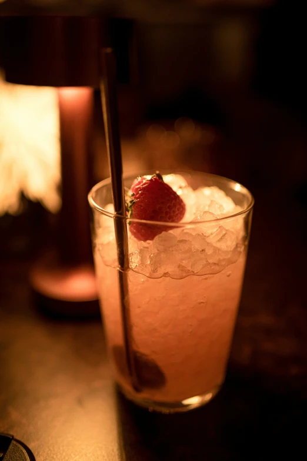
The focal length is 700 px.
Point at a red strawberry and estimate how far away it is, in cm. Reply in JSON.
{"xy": [153, 206], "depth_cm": 37.0}
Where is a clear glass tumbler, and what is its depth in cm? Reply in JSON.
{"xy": [175, 292], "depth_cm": 37.0}
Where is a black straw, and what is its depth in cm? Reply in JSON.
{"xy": [117, 199], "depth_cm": 35.6}
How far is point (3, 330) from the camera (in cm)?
46.2
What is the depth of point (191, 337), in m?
0.384
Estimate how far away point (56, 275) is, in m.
0.494
